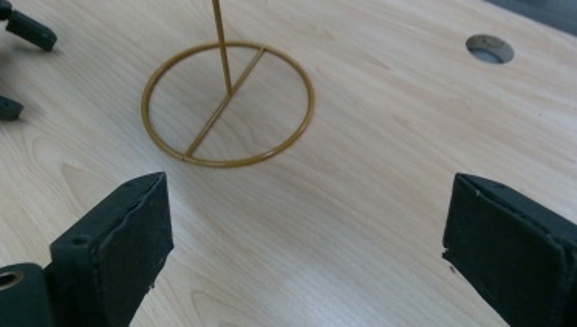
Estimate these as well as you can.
Q1. the depth at the spot at pixel 206,315? Round it. Tell me briefly.
A1. The spot at pixel 206,315 appears at a camera distance of 21 centimeters.

Q2. the depth at the spot at pixel 300,315? Round it. Tell me briefly.
A2. The spot at pixel 300,315 appears at a camera distance of 21 centimeters.

Q3. the depth at the spot at pixel 279,48? Round it. Tell me briefly.
A3. The spot at pixel 279,48 appears at a camera distance of 36 centimeters.

